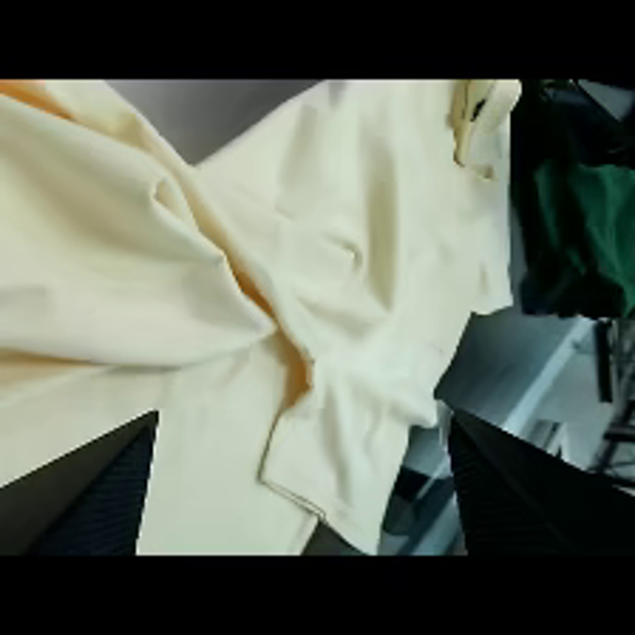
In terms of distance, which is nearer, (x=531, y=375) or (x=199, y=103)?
(x=199, y=103)

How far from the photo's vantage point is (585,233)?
815 millimetres

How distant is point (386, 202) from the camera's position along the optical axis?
49.4 cm

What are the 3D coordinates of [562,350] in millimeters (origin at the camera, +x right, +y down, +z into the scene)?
(355, 29, 907)

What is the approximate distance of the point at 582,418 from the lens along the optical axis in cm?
101.4

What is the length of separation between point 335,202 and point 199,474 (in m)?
0.196

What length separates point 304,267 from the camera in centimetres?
42.4

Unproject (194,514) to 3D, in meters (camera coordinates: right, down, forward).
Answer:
(-0.055, 0.101, 0.369)

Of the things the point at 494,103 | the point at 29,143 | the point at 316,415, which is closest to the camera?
the point at 29,143

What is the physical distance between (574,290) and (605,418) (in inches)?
14.11

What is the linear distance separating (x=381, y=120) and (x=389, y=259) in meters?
0.104

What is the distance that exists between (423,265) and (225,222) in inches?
9.81

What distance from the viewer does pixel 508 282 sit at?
72.3 centimetres

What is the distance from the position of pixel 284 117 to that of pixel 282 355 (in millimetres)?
145

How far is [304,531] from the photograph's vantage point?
0.453m

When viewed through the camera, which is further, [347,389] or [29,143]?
[347,389]

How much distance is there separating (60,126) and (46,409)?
0.395 ft

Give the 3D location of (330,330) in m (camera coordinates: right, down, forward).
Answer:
(0.023, 0.001, 0.459)

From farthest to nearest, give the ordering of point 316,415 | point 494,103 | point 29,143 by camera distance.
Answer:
point 494,103 → point 316,415 → point 29,143

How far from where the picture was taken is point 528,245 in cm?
79.6

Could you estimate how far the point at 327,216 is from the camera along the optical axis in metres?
0.440

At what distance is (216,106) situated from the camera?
1.223 feet
